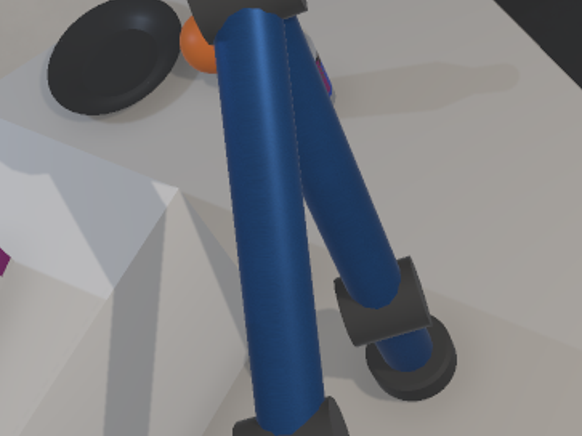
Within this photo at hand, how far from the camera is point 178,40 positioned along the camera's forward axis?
1322mm

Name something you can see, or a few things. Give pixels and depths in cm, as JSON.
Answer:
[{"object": "plate", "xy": [114, 55], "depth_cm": 136.7}]

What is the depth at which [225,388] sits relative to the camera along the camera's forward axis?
3.555ft

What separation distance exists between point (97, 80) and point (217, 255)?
45.6 centimetres

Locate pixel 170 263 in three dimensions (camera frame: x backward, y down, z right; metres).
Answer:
(-0.930, 0.039, -0.104)

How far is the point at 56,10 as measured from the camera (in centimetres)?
159.8

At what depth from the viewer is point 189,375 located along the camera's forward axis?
1.018 meters

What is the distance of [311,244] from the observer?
3.765 feet

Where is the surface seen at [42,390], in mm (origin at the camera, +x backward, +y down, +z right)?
(-845, 137, -197)

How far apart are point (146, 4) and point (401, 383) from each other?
0.632 meters

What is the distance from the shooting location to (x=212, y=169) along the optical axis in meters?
1.236

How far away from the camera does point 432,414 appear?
3.343ft

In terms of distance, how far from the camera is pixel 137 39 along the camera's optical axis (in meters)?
1.369
